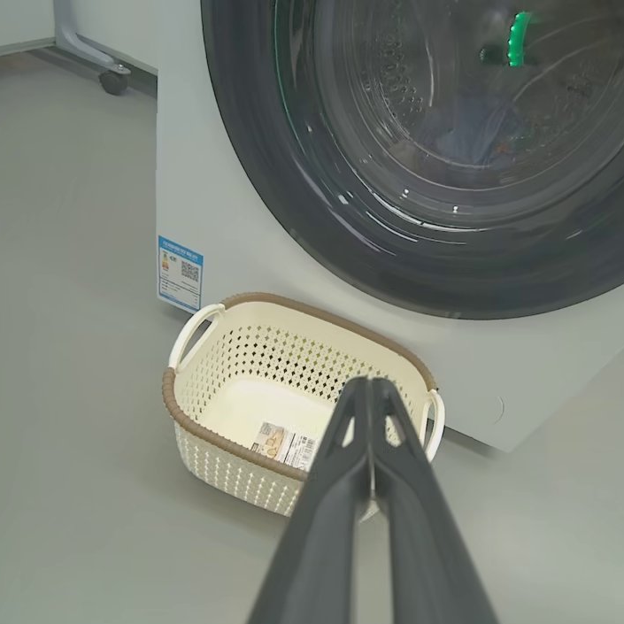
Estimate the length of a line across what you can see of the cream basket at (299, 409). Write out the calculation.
Real size ≈ 25.3 cm
Edges: (259, 507), (338, 317)
Size in pixels = √((338 − 259)² + (507 − 317)²) = 206 px
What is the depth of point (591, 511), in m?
0.706
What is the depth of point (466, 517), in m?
0.617
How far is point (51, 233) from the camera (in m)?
0.706
